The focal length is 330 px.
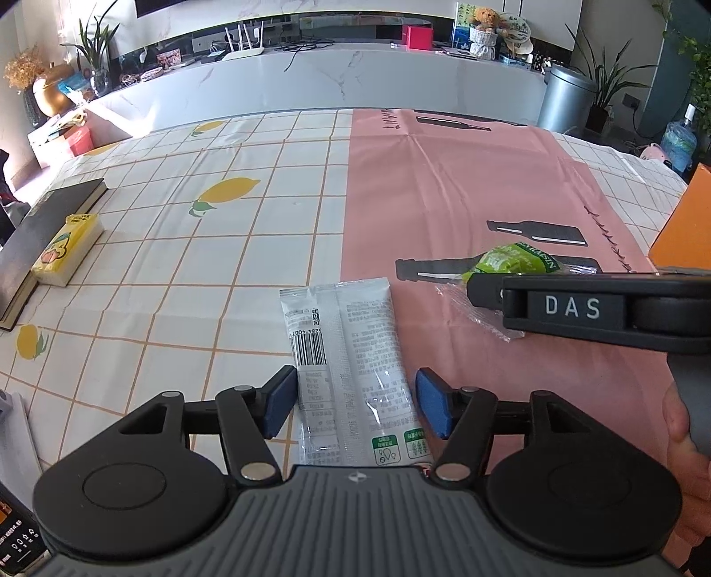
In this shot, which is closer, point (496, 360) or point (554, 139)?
point (496, 360)

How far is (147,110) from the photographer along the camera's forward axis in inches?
50.74

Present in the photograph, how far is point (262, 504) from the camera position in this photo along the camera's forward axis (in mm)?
50

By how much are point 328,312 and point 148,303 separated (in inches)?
5.22

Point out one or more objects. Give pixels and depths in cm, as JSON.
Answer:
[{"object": "white snack sachet", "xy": [351, 369], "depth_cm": 14.9}]

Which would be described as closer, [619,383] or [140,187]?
[619,383]

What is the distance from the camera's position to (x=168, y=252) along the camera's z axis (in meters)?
0.226

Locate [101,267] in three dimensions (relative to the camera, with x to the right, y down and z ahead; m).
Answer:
(-0.215, -0.025, 0.217)

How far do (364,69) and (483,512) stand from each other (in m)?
1.624

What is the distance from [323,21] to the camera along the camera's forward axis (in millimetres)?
1263

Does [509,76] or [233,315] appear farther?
[509,76]

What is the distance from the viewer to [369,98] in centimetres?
137.2

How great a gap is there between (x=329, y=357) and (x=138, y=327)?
134mm

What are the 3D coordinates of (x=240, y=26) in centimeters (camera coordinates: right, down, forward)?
(-59.3, -137.4, 118.8)

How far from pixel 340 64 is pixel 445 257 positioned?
1451 millimetres

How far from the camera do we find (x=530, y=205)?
26.5 centimetres

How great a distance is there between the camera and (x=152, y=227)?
0.245m

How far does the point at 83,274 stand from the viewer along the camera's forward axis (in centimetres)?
21.3
